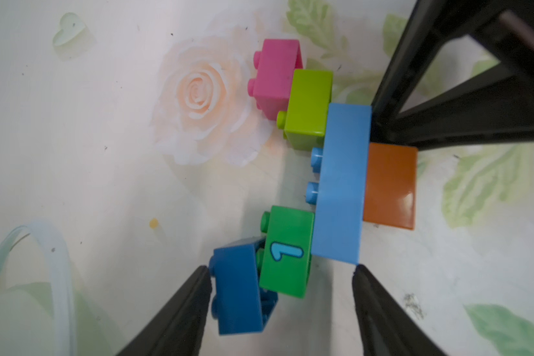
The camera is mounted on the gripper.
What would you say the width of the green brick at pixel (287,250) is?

20 mm.

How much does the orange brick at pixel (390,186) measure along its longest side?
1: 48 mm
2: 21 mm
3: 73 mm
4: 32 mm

4

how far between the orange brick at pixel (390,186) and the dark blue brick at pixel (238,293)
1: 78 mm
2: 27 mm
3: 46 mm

1

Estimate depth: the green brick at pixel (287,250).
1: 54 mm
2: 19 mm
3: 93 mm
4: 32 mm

3

